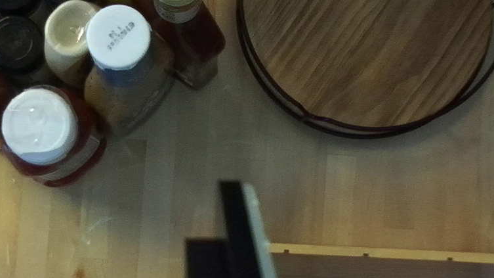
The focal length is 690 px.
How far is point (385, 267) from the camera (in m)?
0.628
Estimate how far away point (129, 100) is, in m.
0.536
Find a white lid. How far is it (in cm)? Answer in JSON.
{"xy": [38, 122], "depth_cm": 49.4}
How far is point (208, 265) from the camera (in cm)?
14.3
